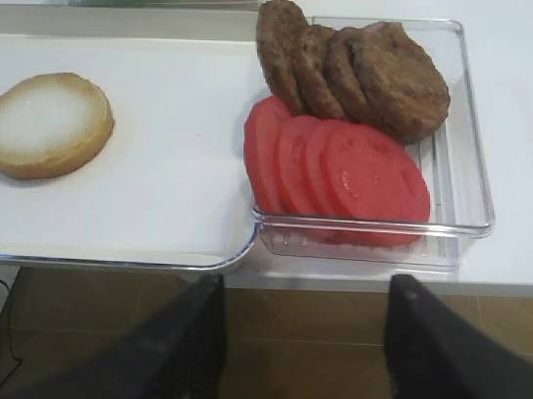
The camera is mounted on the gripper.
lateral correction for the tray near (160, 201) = Left
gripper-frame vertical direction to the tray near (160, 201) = Down
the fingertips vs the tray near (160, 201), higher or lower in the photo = Lower
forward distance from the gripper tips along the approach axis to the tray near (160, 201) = 0.200 m
